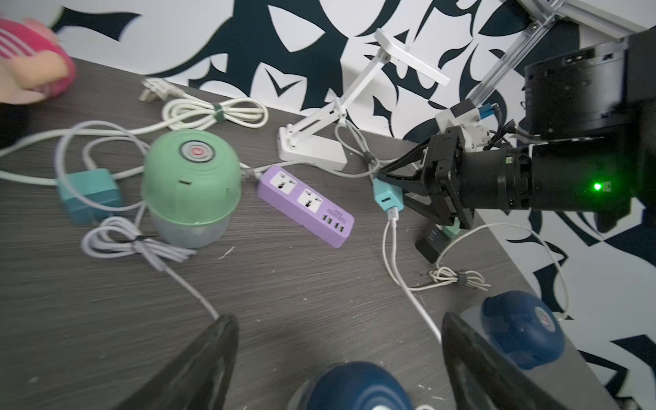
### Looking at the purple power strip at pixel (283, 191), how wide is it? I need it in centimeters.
approximately 5.5 cm

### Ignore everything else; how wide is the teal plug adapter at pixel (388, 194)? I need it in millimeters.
approximately 37 mm

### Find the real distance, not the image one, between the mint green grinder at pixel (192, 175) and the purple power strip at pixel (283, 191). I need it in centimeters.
approximately 15.5 cm

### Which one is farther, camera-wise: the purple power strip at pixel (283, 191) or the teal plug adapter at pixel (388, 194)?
the purple power strip

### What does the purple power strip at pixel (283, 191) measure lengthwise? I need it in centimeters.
approximately 15.8 cm

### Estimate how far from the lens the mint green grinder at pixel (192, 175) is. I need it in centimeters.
approximately 20.3 cm

